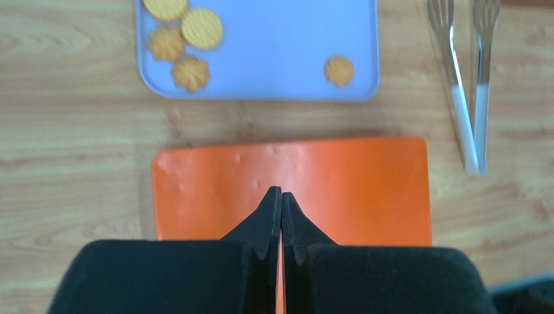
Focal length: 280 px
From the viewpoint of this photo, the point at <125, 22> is 31.5 cm away.
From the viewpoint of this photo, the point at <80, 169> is 30.3 cm away.
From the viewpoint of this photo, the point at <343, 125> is 39.3 cm away.
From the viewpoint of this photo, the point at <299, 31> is 37.3 cm away.
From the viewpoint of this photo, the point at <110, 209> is 31.1 cm away.
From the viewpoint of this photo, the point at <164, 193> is 26.7 cm away.
